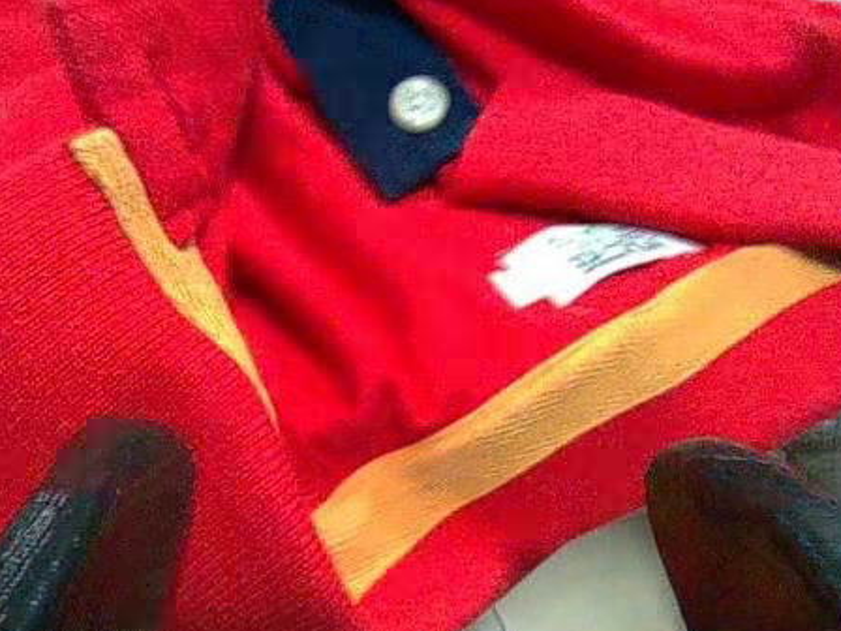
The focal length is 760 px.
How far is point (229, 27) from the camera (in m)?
0.134
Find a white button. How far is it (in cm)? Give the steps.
Pixel: (421, 98)
Edges: (389, 104), (449, 104)
Span in pixels = 449 - 389 = 60 px
True span ≈ 1.5 cm
Depth = focal length × true span / span in pixels = 760 × 1.5 / 60 = 19.0 cm
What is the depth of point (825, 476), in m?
0.909
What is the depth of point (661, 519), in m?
0.097
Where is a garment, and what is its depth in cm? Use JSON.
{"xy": [62, 196], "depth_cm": 10.5}
